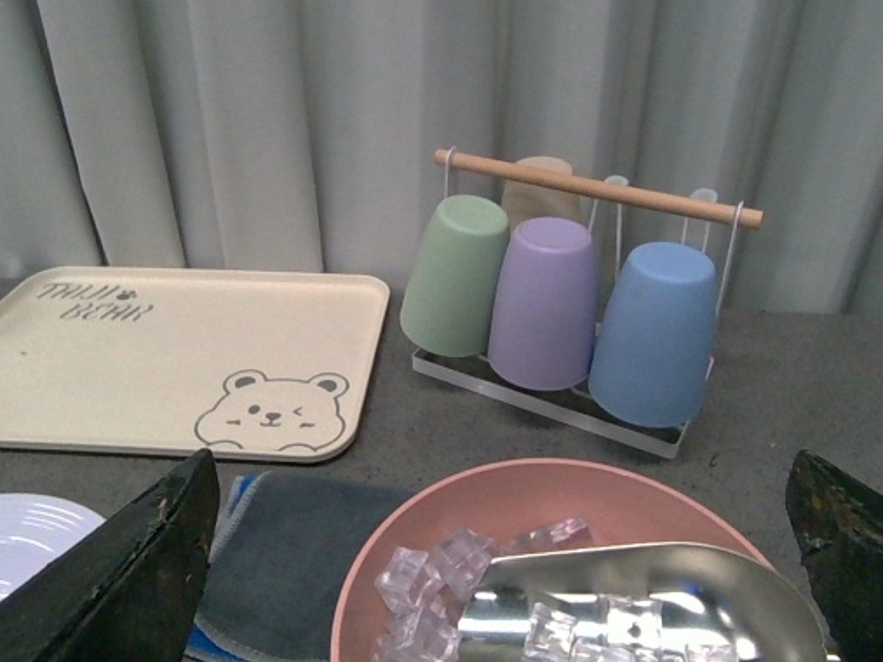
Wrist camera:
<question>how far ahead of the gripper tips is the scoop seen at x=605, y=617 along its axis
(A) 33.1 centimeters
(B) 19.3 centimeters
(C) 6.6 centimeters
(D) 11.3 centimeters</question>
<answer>D</answer>
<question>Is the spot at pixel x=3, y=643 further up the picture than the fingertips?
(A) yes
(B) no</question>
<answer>B</answer>
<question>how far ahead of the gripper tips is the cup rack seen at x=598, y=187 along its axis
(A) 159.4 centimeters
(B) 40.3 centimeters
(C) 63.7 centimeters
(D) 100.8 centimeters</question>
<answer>B</answer>
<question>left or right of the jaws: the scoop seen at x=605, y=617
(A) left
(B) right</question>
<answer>B</answer>
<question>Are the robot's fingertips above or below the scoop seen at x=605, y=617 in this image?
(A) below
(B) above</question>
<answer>B</answer>
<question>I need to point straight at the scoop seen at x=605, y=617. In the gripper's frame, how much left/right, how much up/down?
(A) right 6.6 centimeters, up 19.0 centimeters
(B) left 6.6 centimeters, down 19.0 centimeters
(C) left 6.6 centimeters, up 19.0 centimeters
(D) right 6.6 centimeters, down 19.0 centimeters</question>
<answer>D</answer>
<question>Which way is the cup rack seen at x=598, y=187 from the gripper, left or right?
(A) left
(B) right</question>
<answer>B</answer>
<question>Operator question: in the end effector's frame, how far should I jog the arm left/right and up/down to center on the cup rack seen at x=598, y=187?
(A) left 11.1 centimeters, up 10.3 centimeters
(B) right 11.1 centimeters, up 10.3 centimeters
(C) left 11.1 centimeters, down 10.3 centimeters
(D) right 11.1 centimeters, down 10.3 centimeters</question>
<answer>D</answer>
